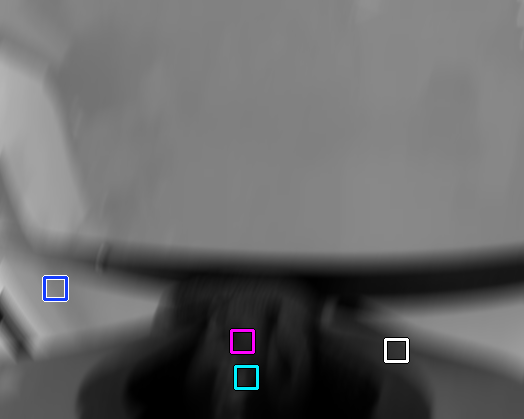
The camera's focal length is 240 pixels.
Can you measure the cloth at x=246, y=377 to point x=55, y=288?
approx. 77.0 centimeters

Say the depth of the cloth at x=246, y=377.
approx. 6.0 centimeters

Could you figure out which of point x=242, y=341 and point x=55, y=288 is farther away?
point x=55, y=288

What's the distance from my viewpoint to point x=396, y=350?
approx. 5.1 centimeters

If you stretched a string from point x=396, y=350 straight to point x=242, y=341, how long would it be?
approx. 4.1 centimeters

